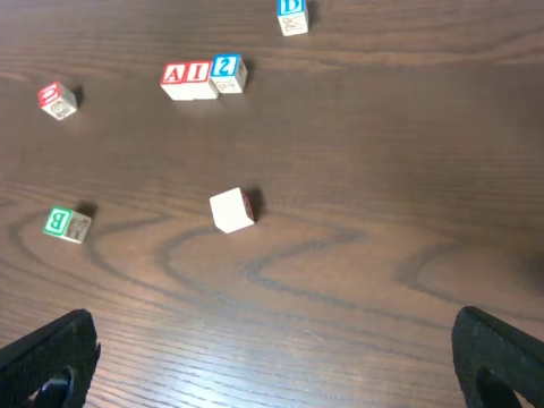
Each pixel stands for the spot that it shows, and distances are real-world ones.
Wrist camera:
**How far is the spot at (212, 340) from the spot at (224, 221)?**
10.9 centimeters

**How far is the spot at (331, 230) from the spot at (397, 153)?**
9.6 centimeters

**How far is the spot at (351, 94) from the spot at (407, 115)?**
6.0 centimeters

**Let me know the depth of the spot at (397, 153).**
34.7 centimeters

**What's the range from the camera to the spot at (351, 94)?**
37.9 centimeters

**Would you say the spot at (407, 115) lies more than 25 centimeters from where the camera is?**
yes

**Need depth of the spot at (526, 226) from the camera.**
29.9 centimeters

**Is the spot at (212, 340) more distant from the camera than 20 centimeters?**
yes

